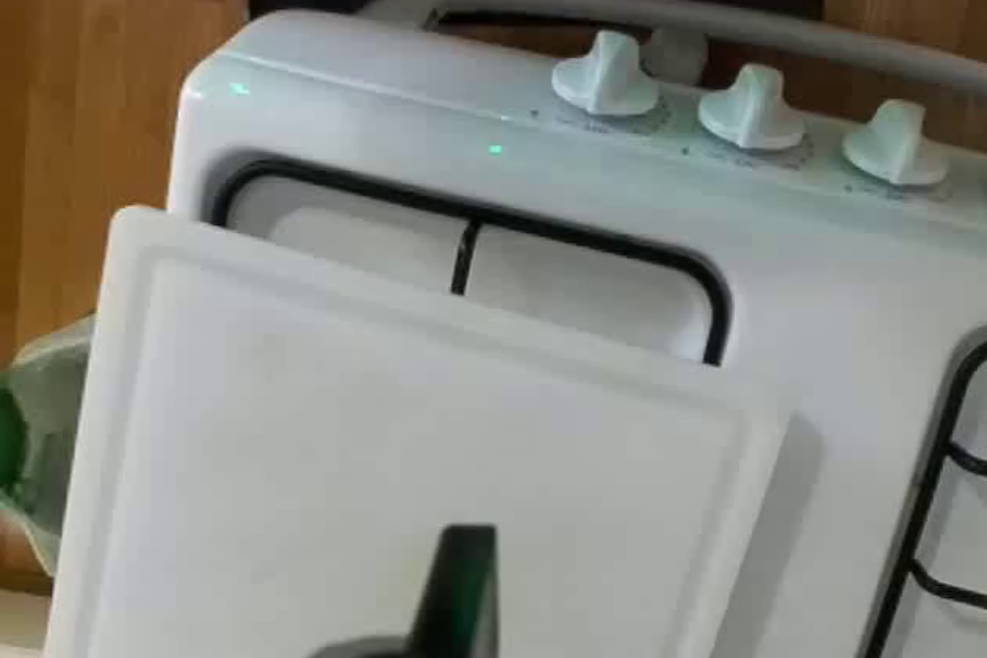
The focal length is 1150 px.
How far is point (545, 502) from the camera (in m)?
0.483
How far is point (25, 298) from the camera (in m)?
1.454
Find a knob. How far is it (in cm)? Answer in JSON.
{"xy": [746, 115], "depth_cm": 52.5}
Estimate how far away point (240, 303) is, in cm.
47.0
